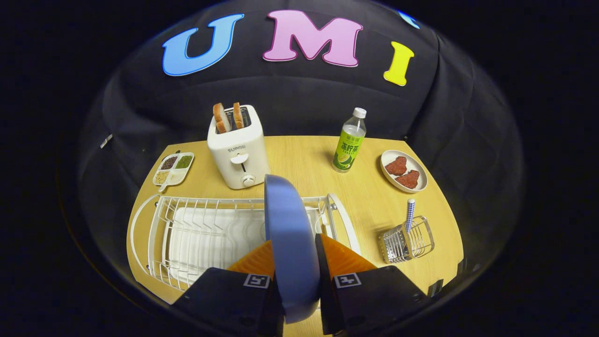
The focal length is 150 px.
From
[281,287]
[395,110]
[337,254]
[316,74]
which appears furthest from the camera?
[395,110]

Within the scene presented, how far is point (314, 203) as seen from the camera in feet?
1.156

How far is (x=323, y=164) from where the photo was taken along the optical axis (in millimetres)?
452

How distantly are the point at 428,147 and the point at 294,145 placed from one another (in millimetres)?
818

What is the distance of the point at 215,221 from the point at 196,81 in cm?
52.6

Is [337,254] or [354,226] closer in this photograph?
[337,254]

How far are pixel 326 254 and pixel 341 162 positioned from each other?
335 mm

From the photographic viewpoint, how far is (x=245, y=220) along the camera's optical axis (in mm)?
307

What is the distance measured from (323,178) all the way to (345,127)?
0.547ft

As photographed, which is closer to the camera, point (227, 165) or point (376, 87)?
point (227, 165)

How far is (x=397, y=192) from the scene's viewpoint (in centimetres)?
39.9

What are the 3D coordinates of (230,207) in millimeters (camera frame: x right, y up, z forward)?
(-171, -88, 327)

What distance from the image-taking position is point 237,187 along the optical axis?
0.359 m

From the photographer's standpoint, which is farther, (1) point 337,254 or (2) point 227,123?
(2) point 227,123

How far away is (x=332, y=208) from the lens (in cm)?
27.1

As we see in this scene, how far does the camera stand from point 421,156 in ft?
2.474

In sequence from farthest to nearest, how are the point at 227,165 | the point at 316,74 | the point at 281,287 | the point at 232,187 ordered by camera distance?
the point at 316,74 → the point at 232,187 → the point at 227,165 → the point at 281,287

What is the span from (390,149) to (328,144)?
0.268m

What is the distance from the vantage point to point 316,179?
40.9 centimetres

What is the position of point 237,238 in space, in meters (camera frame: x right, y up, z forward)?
(-0.138, -0.153, 0.277)

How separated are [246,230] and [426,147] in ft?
3.344

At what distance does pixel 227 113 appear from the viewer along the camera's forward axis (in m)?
0.344

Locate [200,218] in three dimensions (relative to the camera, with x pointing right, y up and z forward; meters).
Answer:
(-0.246, -0.120, 0.290)
